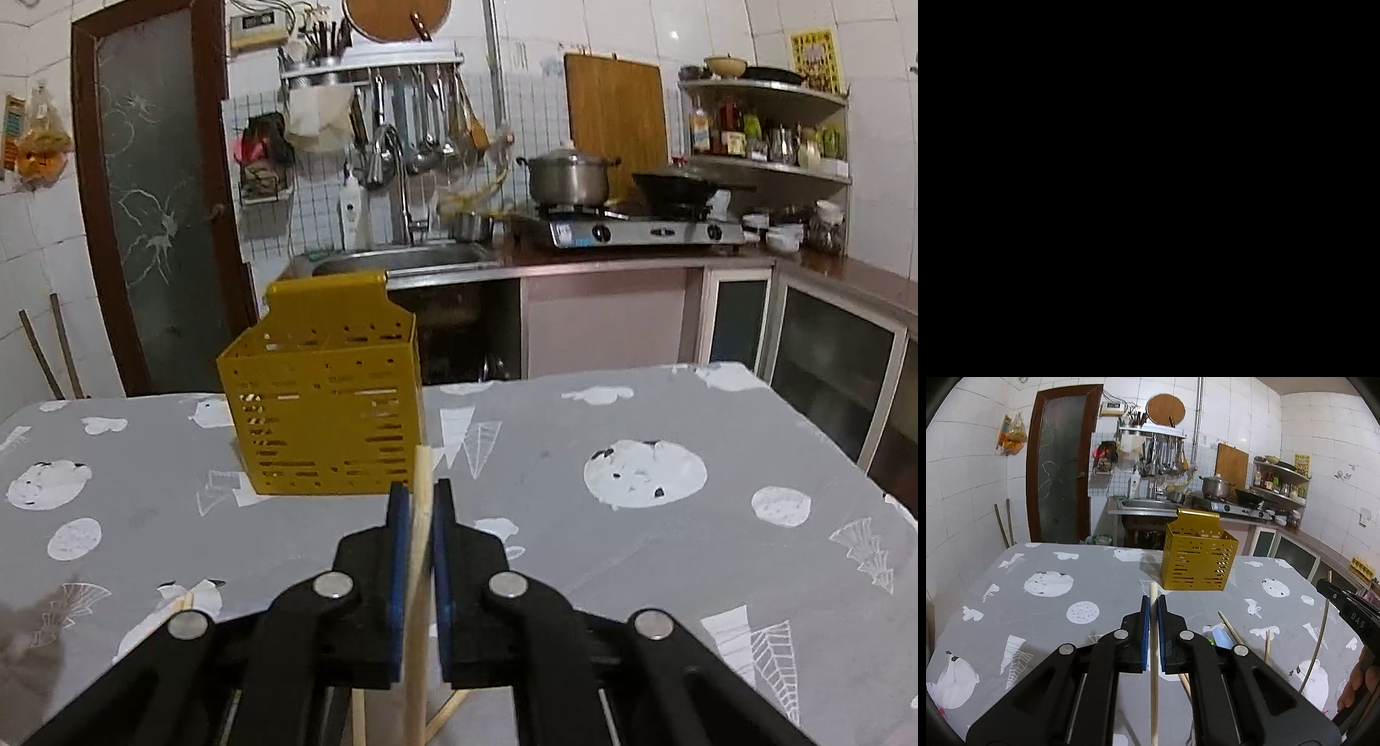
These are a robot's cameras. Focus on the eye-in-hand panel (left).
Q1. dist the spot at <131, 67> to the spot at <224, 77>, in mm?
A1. Just about 406mm.

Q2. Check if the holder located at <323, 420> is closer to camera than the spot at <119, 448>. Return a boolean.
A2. True

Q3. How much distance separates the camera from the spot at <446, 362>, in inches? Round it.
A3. About 56in from the camera.

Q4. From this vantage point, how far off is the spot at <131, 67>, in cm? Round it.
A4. Its depth is about 113cm.

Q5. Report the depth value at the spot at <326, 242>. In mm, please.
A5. About 1545mm.

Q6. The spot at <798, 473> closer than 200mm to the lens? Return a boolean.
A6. False

